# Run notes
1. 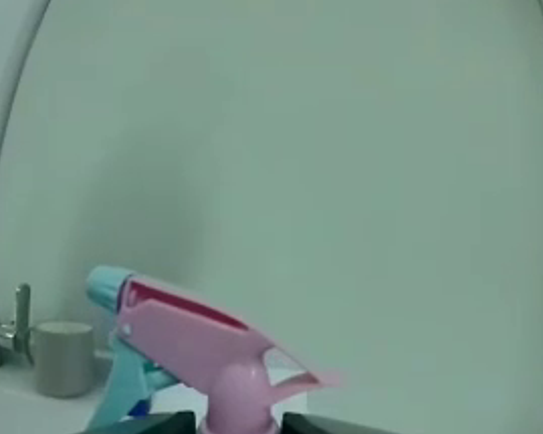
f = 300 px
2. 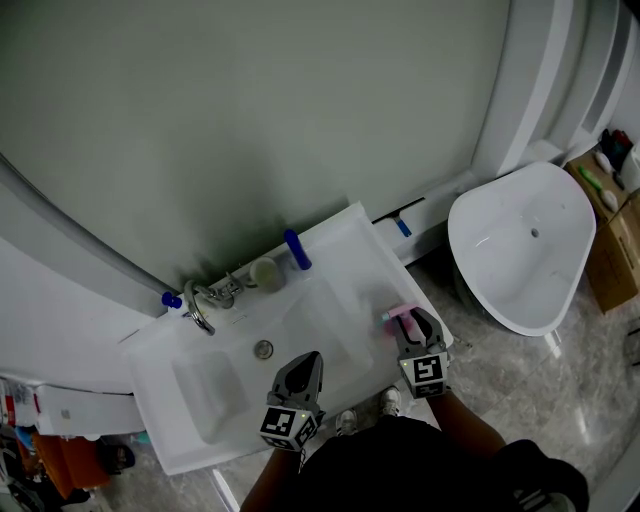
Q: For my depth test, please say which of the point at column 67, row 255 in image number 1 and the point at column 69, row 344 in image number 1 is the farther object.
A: The point at column 67, row 255 in image number 1
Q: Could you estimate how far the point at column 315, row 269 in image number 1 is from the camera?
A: About 591 mm
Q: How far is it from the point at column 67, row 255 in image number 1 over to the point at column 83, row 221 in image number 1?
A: About 81 mm
